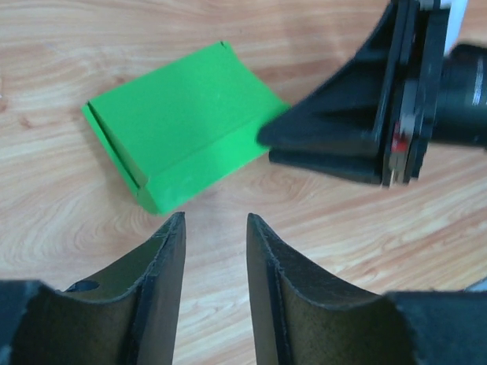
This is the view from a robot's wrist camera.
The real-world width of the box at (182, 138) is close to 124 millimetres.
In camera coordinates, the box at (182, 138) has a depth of 228 millimetres.
